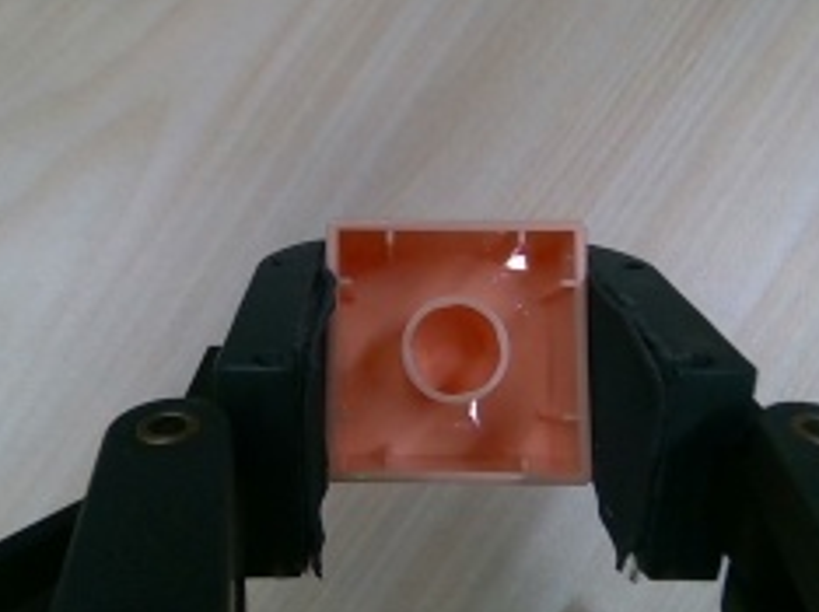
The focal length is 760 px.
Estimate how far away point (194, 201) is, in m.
0.168
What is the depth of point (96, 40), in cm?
17.8
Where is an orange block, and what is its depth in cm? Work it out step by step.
Pixel: (456, 354)
Opposite edges: (460, 225), (460, 477)
Apparent size = 477 − 225 = 252 px
Actual size ≈ 3.1 cm
Distance from the camera = focal length × actual size ÷ apparent size = 760 × 3.1 ÷ 252 = 9.3 cm
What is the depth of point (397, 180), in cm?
16.8
